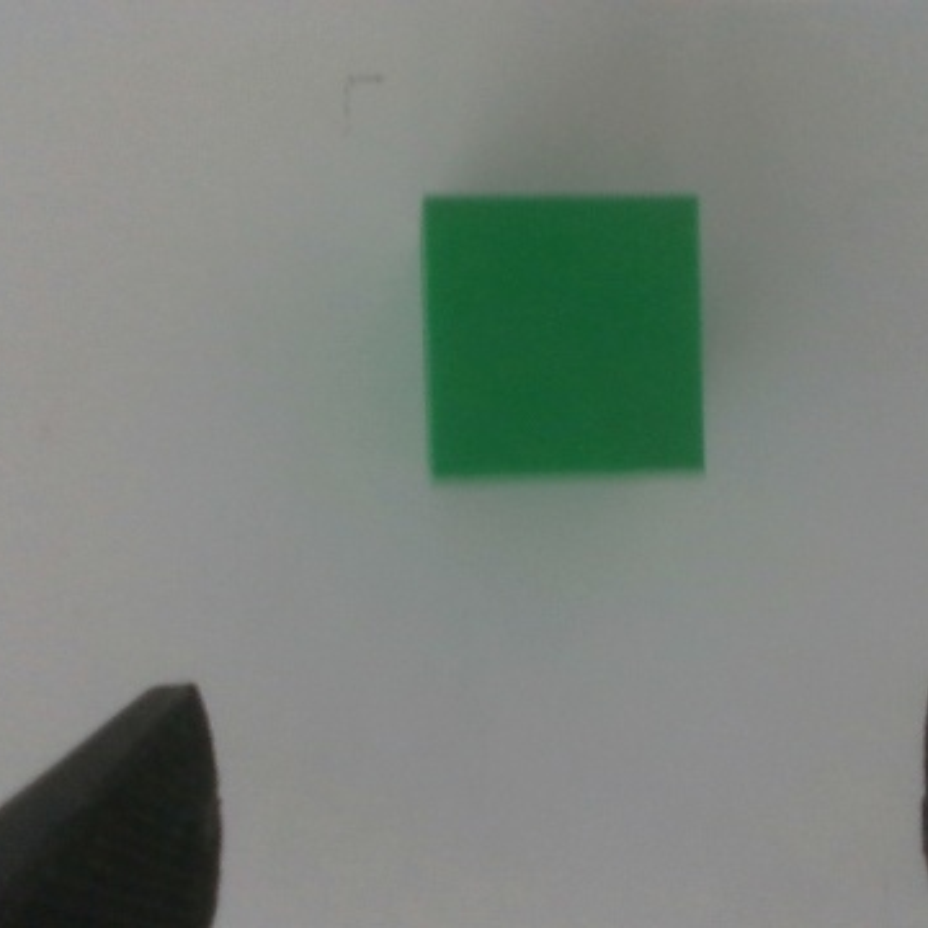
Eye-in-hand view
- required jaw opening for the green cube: 4.7 cm
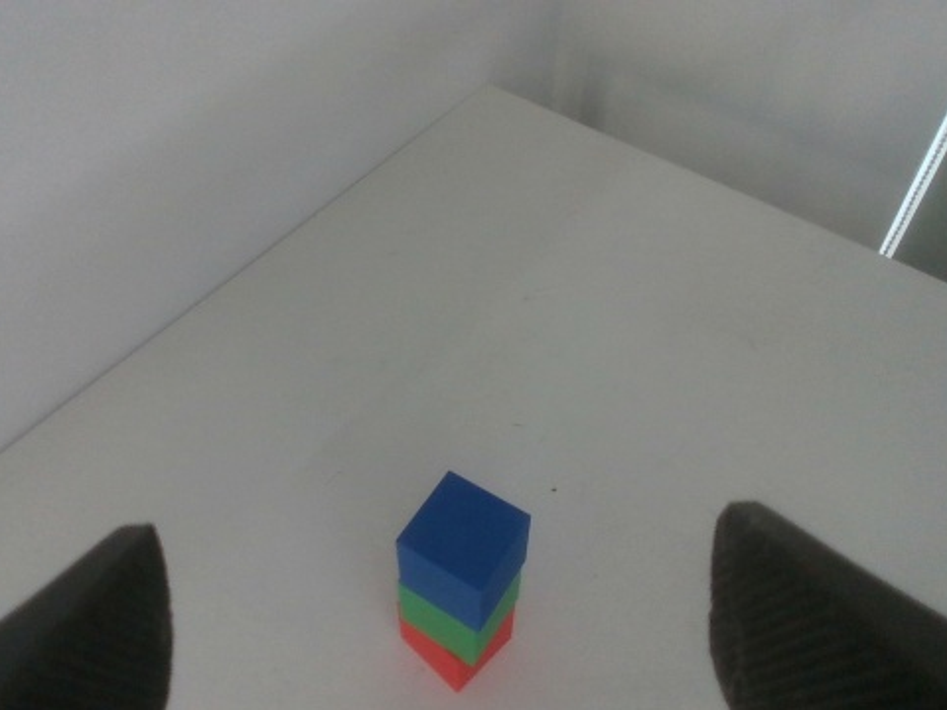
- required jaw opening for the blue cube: 6.1 cm
